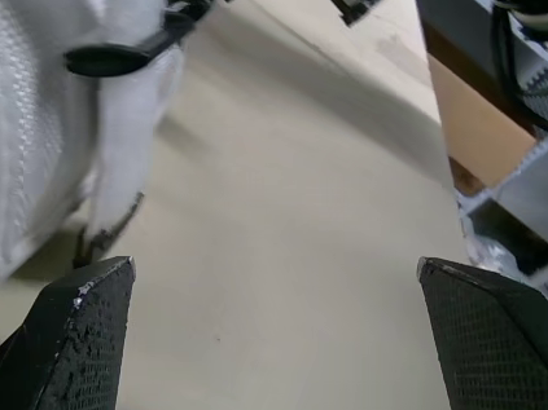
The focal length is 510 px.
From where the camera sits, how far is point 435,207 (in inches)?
10.88

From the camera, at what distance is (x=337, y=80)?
0.310 metres

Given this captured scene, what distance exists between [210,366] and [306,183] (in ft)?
0.346

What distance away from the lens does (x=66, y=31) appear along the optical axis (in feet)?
0.283

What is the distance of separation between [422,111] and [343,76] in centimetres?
7.7

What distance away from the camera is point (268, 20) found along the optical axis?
308 mm

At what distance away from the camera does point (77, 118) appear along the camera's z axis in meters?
0.101

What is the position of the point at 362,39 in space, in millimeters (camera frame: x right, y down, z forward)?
(64, -122, 389)

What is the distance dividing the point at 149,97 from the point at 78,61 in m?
0.021

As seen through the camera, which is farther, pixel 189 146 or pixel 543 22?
pixel 543 22

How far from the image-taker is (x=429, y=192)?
28.4cm

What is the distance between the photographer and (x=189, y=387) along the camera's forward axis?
0.389 ft

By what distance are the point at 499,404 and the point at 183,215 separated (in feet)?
0.349

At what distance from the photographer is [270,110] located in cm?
23.8

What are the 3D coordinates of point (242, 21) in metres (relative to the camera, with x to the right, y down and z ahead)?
(-0.018, -0.101, 0.286)

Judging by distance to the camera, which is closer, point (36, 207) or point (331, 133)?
point (36, 207)

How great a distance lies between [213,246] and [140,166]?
0.048 m

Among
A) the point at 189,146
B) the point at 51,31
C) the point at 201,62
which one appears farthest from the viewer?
the point at 201,62

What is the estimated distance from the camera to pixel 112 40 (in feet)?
0.292

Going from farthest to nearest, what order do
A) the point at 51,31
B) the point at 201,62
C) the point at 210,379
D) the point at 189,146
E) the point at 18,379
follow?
the point at 201,62 → the point at 189,146 → the point at 210,379 → the point at 51,31 → the point at 18,379

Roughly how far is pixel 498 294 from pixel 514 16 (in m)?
0.260

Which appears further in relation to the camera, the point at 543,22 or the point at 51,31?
the point at 543,22

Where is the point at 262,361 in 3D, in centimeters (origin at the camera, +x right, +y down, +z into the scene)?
(-0.3, 4.3, 13.8)
